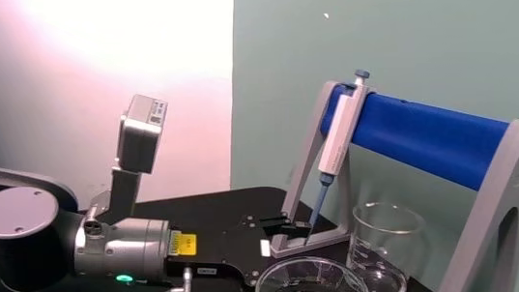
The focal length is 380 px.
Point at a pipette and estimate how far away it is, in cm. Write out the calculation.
Pixel: (347, 109)
Edges: (324, 145), (346, 152)
Size in pixels = sqrt((346 - 324)^2 + (152 - 145)^2) = 23 px
Physical size ≈ 3.0 cm
Depth = focal length * physical size / size in pixels = 380 * 3.0 / 23 = 49.6 cm
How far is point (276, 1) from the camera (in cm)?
79.3
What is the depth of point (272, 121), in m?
0.882
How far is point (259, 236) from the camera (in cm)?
38.5
